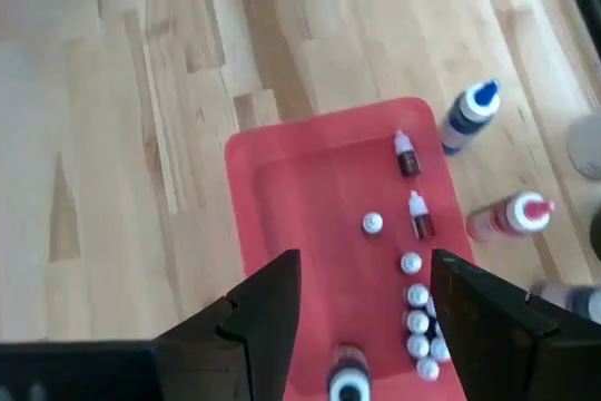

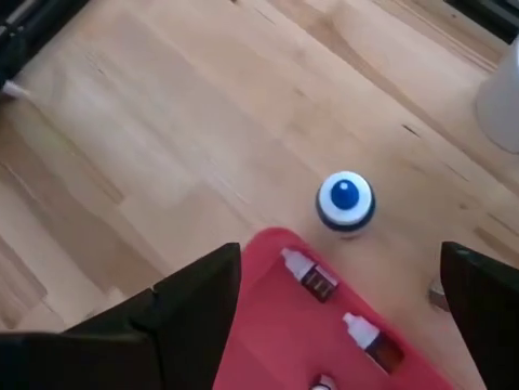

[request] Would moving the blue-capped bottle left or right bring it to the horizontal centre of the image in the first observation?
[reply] left
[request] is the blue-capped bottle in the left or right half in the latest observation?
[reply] right
